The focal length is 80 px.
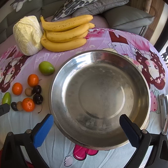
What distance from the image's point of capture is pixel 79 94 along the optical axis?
0.187 m

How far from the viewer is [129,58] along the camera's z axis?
22.5 cm

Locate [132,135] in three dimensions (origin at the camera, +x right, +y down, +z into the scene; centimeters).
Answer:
(5.1, 5.3, 5.8)

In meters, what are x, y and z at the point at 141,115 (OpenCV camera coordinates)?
(0.132, 0.069, 0.135)

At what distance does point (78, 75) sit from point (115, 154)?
8.50 inches

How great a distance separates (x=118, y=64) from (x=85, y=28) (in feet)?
0.567

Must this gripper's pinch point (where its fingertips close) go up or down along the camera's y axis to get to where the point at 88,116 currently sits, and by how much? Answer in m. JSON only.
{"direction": "down", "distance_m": 0.022}

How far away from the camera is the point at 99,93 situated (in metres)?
0.187

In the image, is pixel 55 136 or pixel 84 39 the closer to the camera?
pixel 55 136

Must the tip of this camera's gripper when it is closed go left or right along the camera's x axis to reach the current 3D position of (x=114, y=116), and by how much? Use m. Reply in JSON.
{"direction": "right", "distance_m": 0.066}

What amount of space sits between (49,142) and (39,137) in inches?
4.36

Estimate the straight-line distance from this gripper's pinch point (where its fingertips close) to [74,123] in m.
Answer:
0.052

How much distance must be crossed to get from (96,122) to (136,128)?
0.106 metres

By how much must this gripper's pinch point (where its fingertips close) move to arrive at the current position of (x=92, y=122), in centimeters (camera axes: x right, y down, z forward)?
(1.4, 3.5, 3.1)

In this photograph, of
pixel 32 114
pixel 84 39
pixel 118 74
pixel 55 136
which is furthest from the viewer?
pixel 84 39

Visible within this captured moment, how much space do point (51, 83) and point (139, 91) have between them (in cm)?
21.6

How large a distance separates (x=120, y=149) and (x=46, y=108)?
202 millimetres

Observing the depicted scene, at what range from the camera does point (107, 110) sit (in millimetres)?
167

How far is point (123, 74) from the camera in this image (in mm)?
204

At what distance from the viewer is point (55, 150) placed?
0.122m

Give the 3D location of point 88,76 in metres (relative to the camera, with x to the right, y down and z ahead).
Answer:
(0.011, -0.020, 0.208)

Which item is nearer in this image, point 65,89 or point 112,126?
point 112,126

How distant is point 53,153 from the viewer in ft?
0.387

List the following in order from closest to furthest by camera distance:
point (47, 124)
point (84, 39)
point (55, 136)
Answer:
point (47, 124) → point (55, 136) → point (84, 39)

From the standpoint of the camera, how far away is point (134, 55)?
239mm

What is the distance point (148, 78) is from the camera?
0.632 feet
